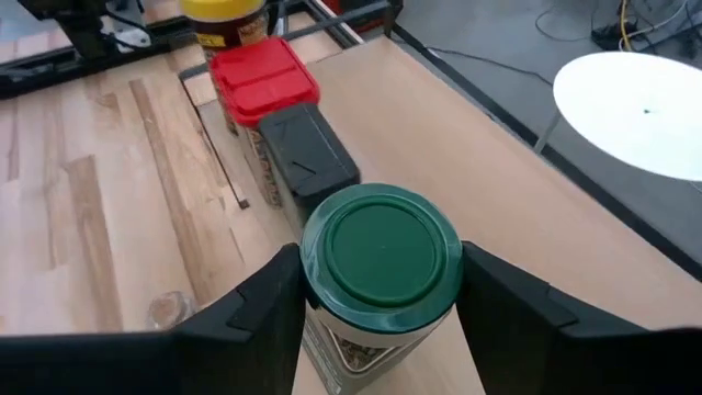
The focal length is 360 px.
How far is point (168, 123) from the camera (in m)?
0.51
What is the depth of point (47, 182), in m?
0.45
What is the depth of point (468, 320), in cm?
9.2
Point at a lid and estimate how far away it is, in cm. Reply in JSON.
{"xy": [381, 251], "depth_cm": 9.4}
